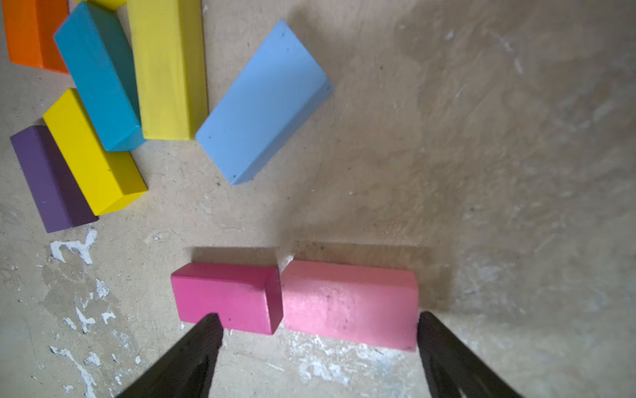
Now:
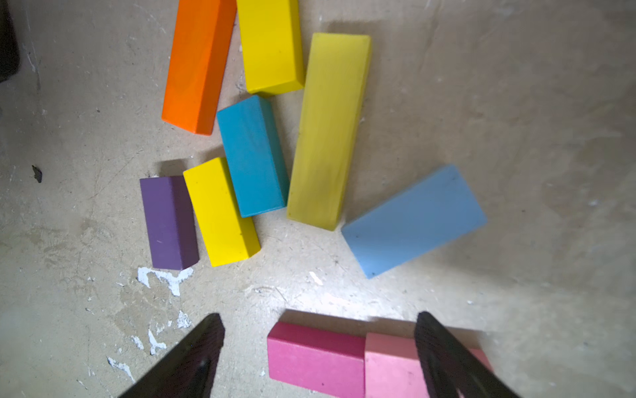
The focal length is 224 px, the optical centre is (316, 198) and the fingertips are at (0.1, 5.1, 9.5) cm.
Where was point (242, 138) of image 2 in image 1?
[83, 58]
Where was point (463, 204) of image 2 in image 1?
[299, 64]
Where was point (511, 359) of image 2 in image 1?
[404, 247]
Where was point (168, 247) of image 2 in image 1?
[54, 206]
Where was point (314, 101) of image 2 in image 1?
out of view
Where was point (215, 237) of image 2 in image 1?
[89, 180]
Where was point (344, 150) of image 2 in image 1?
[176, 39]
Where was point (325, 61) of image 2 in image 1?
out of view
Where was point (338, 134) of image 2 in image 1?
[166, 21]
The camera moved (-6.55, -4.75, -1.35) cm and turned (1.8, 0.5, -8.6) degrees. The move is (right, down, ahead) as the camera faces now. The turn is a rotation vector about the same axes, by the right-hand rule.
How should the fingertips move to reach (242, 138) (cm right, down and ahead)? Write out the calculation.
In image 1: (83, 58)
Lens distortion: small
Without the rotation = (83, 58) rotated by (-1.8, -0.5, 8.6) degrees = (107, 34)
Parallax in x = 107 - 242 = -135 px
Pixels from centre = 107 - 316 = -209 px
Depth = (focal length × move right - pixels from centre × move ahead) / parallax = (224 × (-6.55) - (-209) × (-1.35)) / (-135) = (-1467.2 - 282.15) / (-135) = -1749.35 / (-135) = 13.0 cm
Right of the camera ≈ -4.3 cm
Down from the camera ≈ -3.2 cm
Offset = (right, down, depth) - fingertips = (-4.3, -3.2, 13.0) - (0.1, 5.1, 9.5) = (-4.4, -8.3, 3.5) cm
Is that point where the fingertips would close? no
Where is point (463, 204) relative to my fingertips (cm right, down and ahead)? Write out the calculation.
In image 1: (299, 64)
Lens distortion: small
Without the rotation = (299, 64) rotated by (-1.8, -0.5, 8.6) degrees = (317, 72)
Parallax in x = 317 - 463 = -146 px
Pixels from centre = 317 - 316 = 1 px
Depth = (focal length × move right - pixels from centre × move ahead) / parallax = (224 × (-6.55) - 1 × (-1.35)) / (-146) = (-1467.2 - (-1.35)) / (-146) = -1465.85 / (-146) = 10.0 cm
Right of the camera = (x - centre x) × depth / focal length = (463 - 316) × 10.0 / 224 = 6.6 cm
Down from the camera = (y - centre y) × depth / focal length = (204 - 198) × 10.0 / 224 = 0.3 cm
Offset = (right, down, depth) - fingertips = (6.6, 0.3, 10.0) - (0.1, 5.1, 9.5) = (6.5, -4.8, 0.5) cm
Is that point where the fingertips would close? no
